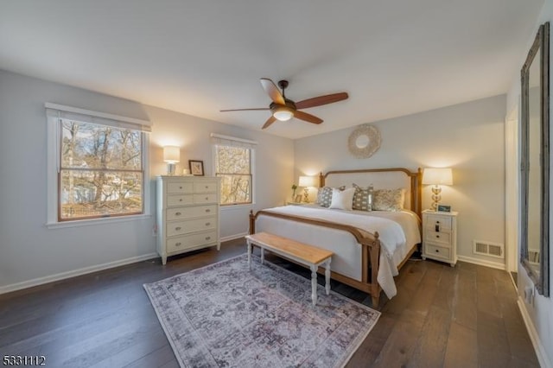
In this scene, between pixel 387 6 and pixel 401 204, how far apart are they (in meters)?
2.81

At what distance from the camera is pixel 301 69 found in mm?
2223

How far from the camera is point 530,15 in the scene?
1.51 m

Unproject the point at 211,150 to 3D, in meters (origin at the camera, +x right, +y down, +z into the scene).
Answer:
(-1.27, -0.65, 3.98)

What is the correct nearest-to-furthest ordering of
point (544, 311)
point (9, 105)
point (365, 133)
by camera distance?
point (544, 311) < point (9, 105) < point (365, 133)

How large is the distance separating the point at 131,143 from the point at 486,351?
179 inches

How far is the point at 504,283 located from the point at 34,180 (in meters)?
5.72

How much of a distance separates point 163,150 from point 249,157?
184cm

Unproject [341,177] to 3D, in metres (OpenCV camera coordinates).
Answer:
(1.45, -0.14, 4.52)

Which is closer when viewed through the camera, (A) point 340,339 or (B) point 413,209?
(A) point 340,339

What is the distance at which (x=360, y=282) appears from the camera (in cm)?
209

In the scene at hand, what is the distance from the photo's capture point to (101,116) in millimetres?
2779

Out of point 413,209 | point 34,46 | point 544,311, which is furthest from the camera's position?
point 413,209

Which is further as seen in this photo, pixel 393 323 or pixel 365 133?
pixel 365 133

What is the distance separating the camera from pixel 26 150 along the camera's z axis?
239 cm

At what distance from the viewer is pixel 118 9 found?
148cm

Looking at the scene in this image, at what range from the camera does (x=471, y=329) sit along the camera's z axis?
1.69 metres

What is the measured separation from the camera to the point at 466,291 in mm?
2262

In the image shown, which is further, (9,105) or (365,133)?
(365,133)

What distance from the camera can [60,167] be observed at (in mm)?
2613

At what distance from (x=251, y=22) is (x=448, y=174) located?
3.28m

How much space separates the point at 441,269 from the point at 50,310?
4528mm

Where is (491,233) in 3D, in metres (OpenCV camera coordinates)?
(3.09, 0.72, 2.94)
